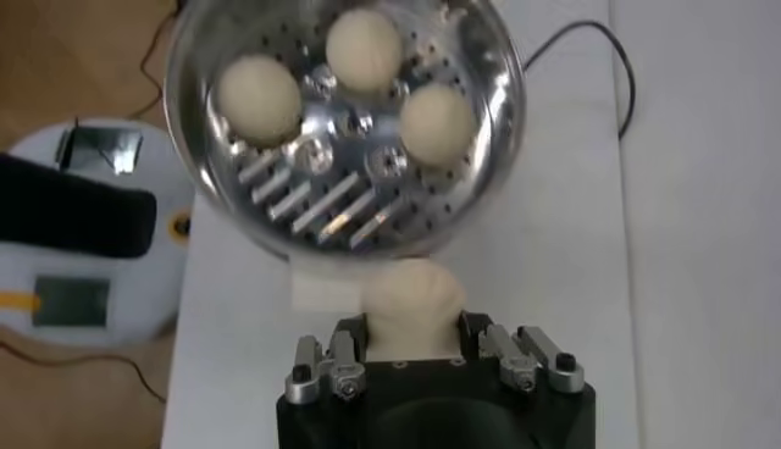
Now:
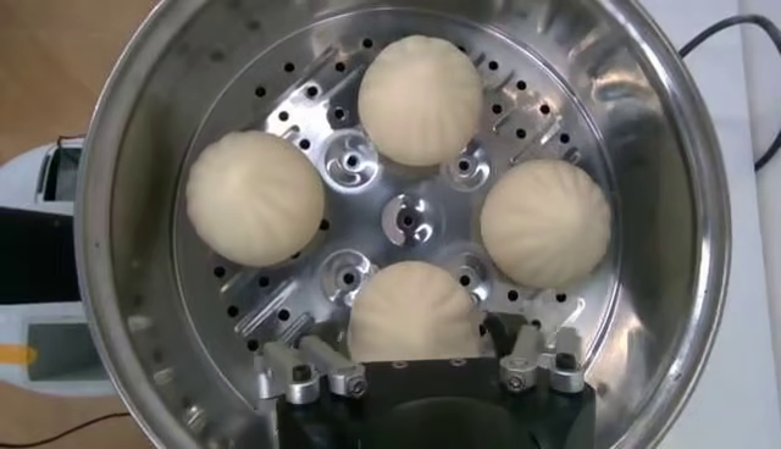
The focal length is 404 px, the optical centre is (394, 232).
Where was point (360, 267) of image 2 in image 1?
[322, 148]
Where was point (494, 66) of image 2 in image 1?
[414, 35]
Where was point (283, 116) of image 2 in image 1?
[279, 57]
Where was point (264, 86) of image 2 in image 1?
[267, 38]
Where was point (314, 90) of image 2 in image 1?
[299, 42]
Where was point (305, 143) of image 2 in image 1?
[292, 74]
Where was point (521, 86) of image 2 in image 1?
[431, 49]
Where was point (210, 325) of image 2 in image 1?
[225, 175]
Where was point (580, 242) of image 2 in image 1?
[449, 125]
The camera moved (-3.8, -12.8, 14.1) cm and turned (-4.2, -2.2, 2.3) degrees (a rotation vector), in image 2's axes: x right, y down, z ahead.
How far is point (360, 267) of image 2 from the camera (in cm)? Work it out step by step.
In image 1: (322, 148)
Lens distortion: small
Corrected for the turn = (322, 148) rotated by (4.2, 2.2, -2.3) degrees = (333, 120)
Shift in y = 120 - 267 = -147 px
Pixels from centre = 120 - 232 = -112 px
Depth = (focal length * move down - pixels from centre * move ahead) / shift = (404 * (-12.8) - (-112) * 14.1) / (-147) = (-5171.2 - (-1579.2)) / (-147) = -3592 / (-147) = 24.4 cm
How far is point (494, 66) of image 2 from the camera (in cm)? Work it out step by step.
In image 1: (414, 35)
Lens distortion: small
Corrected for the turn = (414, 35) rotated by (4.2, 2.2, -2.3) degrees = (422, -5)
Shift in x = 422 - 494 = -72 px
Pixels from centre = 422 - 394 = 28 px
Depth = (focal length * move right - pixels from centre * move ahead) / shift = (404 * (-3.8) - 28 * 14.1) / (-72) = (-1535.2 - 394.8) / (-72) = -1930 / (-72) = 26.8 cm
